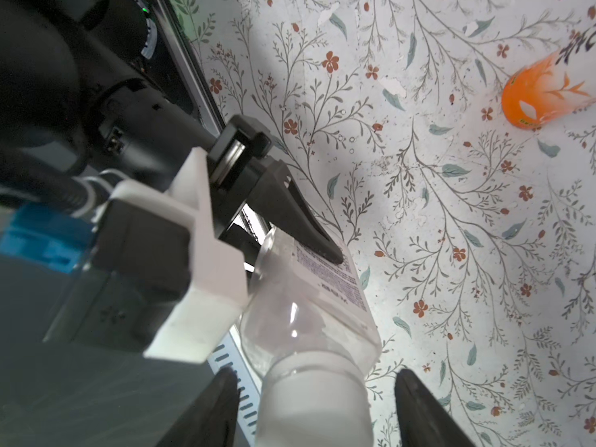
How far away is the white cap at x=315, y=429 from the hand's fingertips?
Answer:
Around 0.013 metres to the white cap at x=315, y=429.
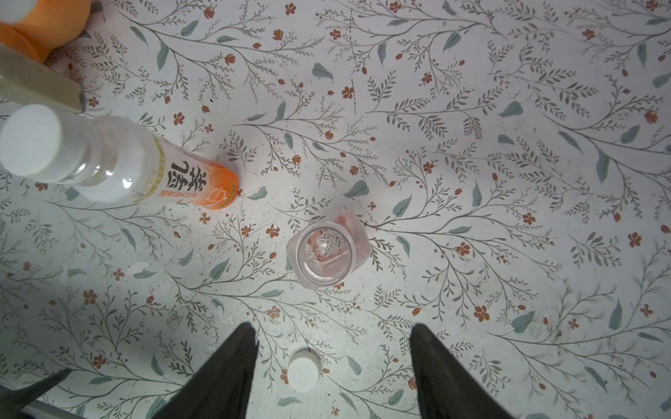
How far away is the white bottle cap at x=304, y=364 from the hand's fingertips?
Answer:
Around 0.233 metres to the white bottle cap at x=304, y=364.
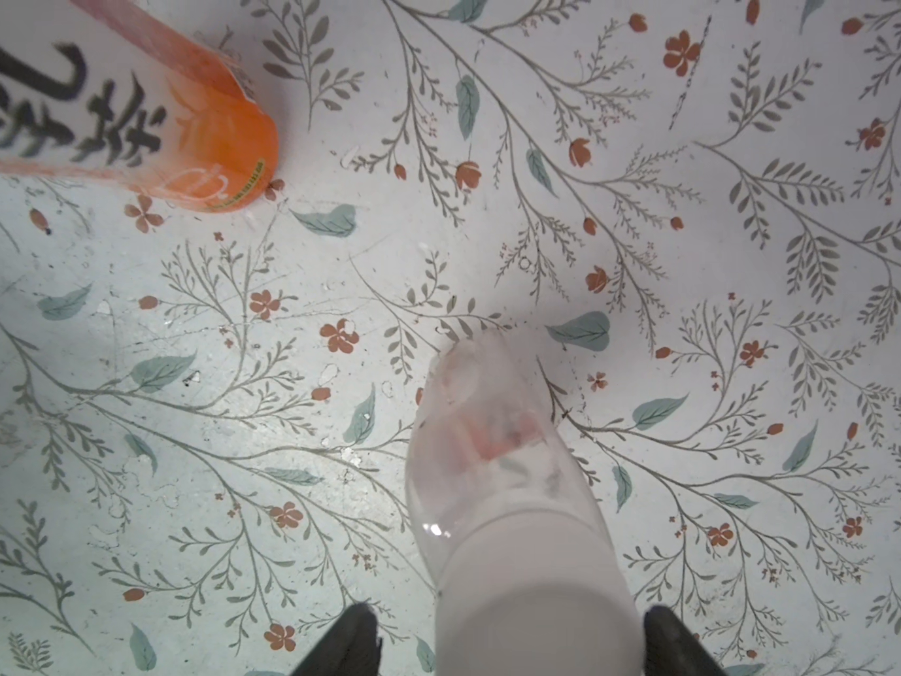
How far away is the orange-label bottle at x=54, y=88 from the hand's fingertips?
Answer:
Around 0.142 metres to the orange-label bottle at x=54, y=88.
